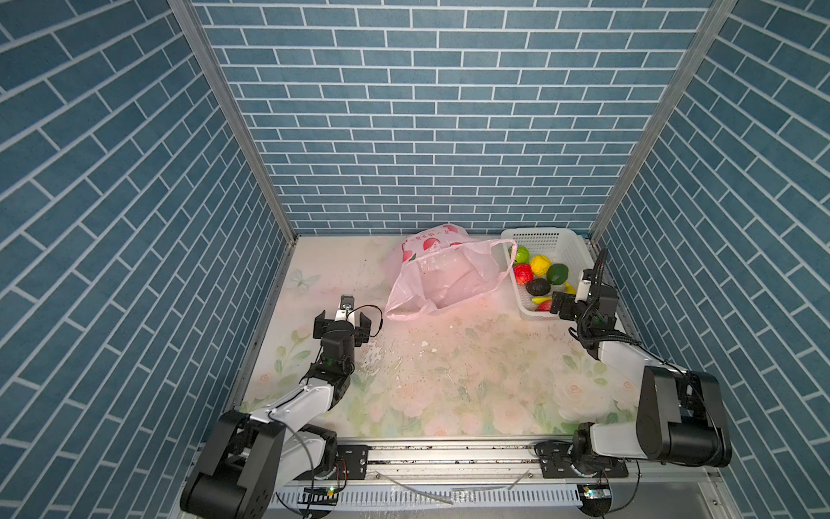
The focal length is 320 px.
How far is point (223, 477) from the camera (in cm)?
41.8
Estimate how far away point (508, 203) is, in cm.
116.9
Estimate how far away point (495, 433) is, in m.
0.804
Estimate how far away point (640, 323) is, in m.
1.015
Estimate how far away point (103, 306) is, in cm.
54.9
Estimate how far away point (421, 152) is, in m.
0.998
